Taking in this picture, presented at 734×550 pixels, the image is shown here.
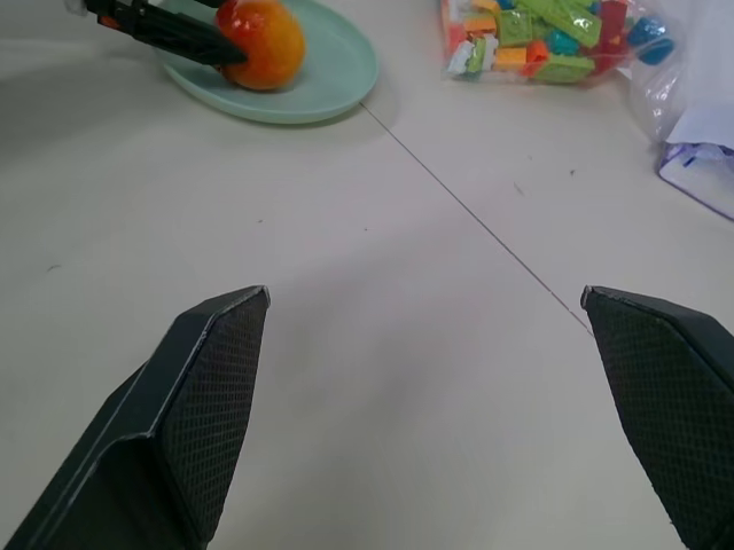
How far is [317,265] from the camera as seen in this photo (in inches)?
11.70

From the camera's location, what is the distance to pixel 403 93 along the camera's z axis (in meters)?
0.44

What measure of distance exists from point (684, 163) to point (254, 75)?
44.7cm

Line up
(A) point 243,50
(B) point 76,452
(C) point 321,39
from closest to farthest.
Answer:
(B) point 76,452 < (A) point 243,50 < (C) point 321,39

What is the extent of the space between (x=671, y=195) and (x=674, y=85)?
149 mm

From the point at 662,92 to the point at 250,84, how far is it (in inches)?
18.54

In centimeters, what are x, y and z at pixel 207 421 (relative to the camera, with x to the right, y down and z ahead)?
(-2.4, 2.3, 6.9)

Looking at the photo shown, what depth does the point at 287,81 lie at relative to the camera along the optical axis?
0.37 metres

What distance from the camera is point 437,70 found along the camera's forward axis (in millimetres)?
471

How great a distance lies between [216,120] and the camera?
34.5 centimetres

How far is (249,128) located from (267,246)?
0.371ft

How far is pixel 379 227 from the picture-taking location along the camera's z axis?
1.098 feet

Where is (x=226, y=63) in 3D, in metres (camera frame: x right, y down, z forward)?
(-0.100, -0.156, 0.332)

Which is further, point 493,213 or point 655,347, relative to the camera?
point 493,213

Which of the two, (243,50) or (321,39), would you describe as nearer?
(243,50)

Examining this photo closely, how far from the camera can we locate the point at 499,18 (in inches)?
17.39

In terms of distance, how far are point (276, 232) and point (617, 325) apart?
0.24 meters

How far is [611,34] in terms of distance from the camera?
0.47 metres

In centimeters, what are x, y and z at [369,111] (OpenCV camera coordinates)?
(0.8, -14.8, 41.1)

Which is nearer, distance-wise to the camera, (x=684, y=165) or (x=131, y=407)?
(x=131, y=407)

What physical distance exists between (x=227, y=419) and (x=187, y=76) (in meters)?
0.34

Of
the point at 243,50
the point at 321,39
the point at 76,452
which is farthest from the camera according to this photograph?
the point at 321,39

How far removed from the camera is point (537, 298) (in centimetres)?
33.6
